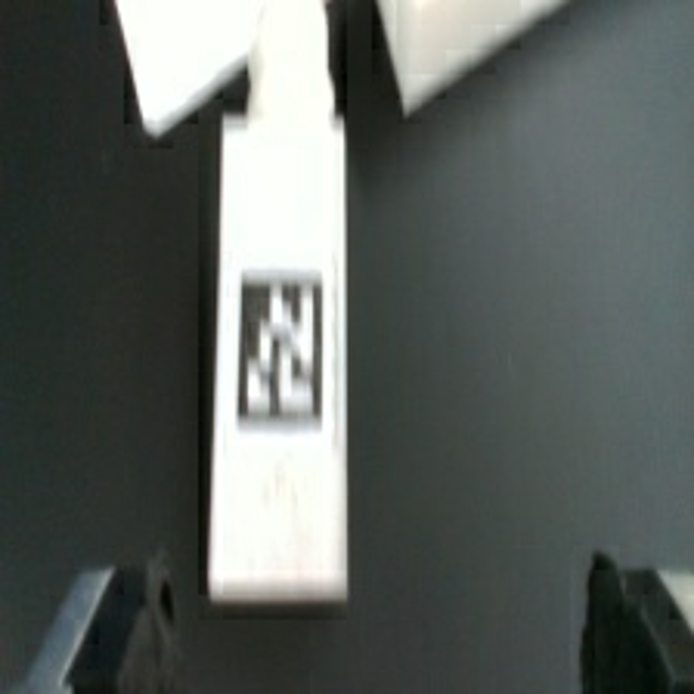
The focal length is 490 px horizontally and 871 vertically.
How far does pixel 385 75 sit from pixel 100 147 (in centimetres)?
9.1

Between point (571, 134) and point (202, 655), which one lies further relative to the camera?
point (571, 134)

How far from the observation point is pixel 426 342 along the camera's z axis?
14.7cm

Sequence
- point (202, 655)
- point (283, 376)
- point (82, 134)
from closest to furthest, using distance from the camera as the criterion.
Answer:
1. point (283, 376)
2. point (202, 655)
3. point (82, 134)

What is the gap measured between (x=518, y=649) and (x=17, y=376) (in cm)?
15.2

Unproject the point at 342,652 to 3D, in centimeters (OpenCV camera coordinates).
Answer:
(-0.3, 4.8, 13.5)

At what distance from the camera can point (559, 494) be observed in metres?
0.141

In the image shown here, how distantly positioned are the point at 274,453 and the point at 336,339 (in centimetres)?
2.1

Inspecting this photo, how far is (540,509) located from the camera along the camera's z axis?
141mm

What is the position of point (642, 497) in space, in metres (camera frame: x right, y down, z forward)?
(0.084, 0.025, 0.141)

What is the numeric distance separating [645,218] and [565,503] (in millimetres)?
58

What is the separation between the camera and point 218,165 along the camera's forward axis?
0.154 metres

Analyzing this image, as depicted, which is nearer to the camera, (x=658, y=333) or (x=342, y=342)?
(x=342, y=342)

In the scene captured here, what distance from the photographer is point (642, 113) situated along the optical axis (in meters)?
0.157

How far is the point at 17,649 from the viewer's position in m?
0.135

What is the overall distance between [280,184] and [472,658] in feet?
0.290

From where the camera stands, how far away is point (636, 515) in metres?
0.141

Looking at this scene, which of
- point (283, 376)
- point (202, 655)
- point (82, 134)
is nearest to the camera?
point (283, 376)

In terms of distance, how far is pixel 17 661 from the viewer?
0.135 m

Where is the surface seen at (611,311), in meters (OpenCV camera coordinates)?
(0.079, -0.005, 0.149)

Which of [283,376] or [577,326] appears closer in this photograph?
[283,376]

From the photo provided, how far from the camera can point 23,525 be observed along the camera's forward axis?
5.51 inches

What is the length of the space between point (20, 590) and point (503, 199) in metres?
0.155
